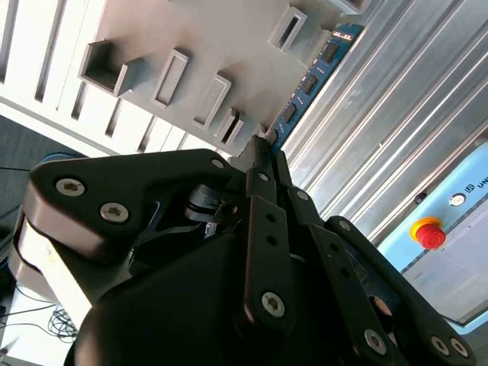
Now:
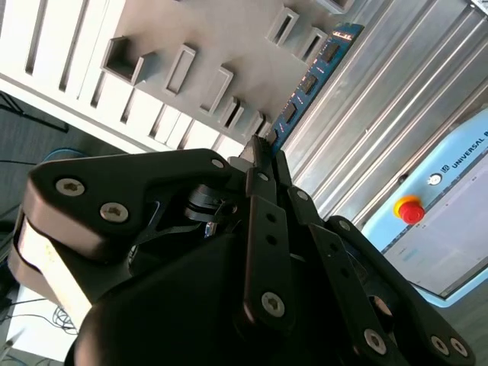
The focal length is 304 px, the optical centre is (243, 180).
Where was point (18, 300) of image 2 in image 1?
[12, 309]
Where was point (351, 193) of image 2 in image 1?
[362, 212]
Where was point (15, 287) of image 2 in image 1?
[10, 293]
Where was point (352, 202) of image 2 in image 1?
[364, 221]
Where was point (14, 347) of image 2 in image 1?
[8, 355]
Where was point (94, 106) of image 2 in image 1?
[76, 118]
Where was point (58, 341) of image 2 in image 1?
[53, 348]
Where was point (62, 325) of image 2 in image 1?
[58, 333]
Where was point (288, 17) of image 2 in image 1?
[295, 19]
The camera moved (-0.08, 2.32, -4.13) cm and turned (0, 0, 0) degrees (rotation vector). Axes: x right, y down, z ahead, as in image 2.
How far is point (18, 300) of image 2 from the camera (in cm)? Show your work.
Match in image 1: (12, 309)
Lens distortion: small
Corrected for the turn = (12, 309) rotated by (0, 0, 0) degrees = (12, 309)
Disparity in y = 309 - 300 = 9 px, too small to triangulate
Depth by eye ≈ 157.2 cm
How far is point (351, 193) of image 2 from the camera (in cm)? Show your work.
Match in image 1: (362, 212)
Lens distortion: small
Corrected for the turn = (362, 212) rotated by (0, 0, 0) degrees = (362, 212)
Disparity in y = 212 - 193 = 19 px
Pixels from centre = 212 - 180 = 32 px
Depth = (focal length · move down - pixels from centre · move ahead) / disparity = (304 · 2.32 - 32 · (-4.13)) / 19 = (705.28 - (-132.16)) / 19 = 837.44 / 19 = 44.1 cm
